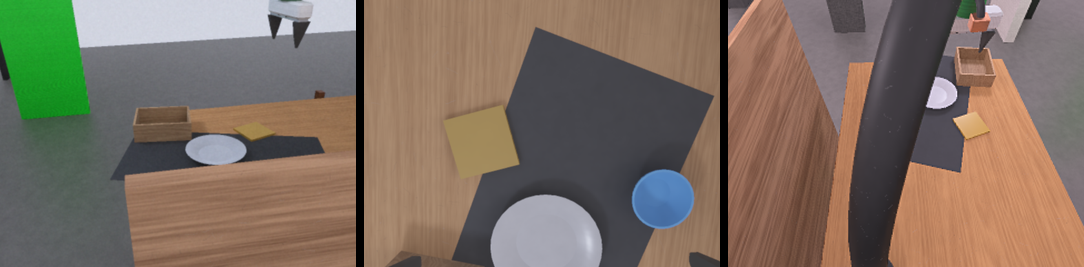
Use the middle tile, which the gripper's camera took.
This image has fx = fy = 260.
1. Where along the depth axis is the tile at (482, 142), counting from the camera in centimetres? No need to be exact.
Approx. 39 cm
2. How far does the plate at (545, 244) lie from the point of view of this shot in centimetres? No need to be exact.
Approx. 41 cm
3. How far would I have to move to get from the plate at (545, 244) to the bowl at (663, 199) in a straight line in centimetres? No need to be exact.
Approx. 19 cm
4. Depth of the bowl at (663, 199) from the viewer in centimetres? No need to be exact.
Approx. 39 cm
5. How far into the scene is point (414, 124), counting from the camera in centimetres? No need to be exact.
Approx. 40 cm
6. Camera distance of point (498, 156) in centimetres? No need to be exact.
Approx. 39 cm
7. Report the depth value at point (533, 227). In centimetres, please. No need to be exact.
Approx. 41 cm
